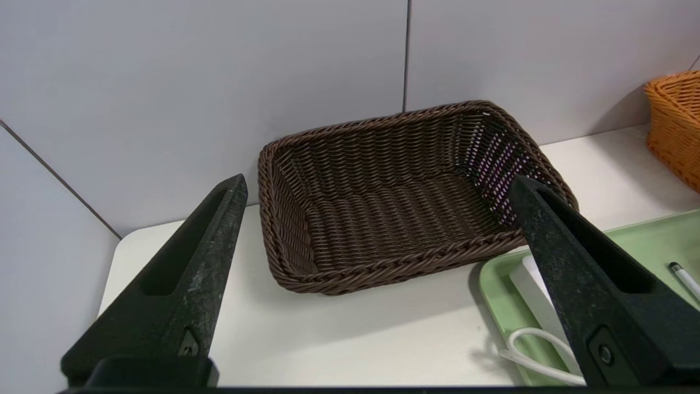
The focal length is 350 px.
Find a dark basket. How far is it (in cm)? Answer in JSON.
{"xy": [393, 202], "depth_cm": 46.4}
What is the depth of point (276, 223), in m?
0.341
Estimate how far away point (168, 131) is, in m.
0.381
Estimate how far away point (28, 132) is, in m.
0.348
